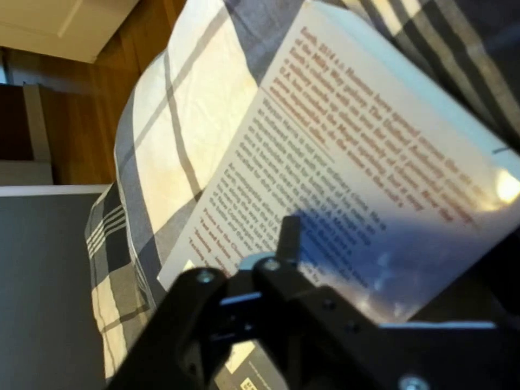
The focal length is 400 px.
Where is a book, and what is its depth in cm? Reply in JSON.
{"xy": [360, 153], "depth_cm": 13.4}
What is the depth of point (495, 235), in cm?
11.7
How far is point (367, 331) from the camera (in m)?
0.09
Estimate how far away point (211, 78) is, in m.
0.23
